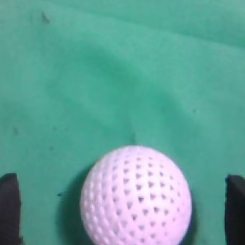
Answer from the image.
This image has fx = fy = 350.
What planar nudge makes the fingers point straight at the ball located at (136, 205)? 0.5 centimetres right, then 0.6 centimetres down
